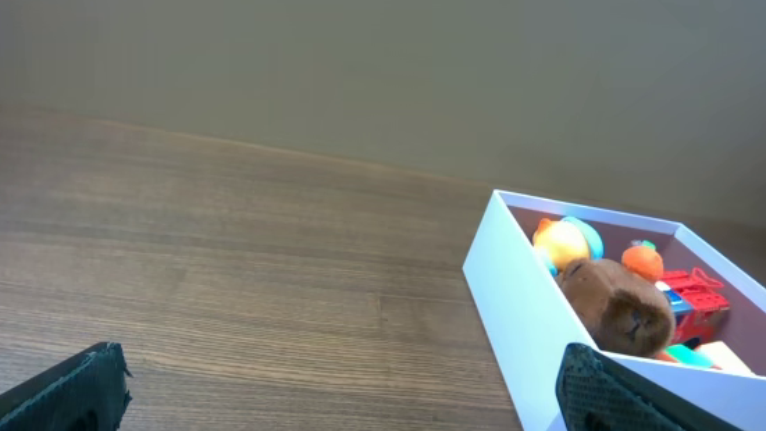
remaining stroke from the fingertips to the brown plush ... 5.6 inches
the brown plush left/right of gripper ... right
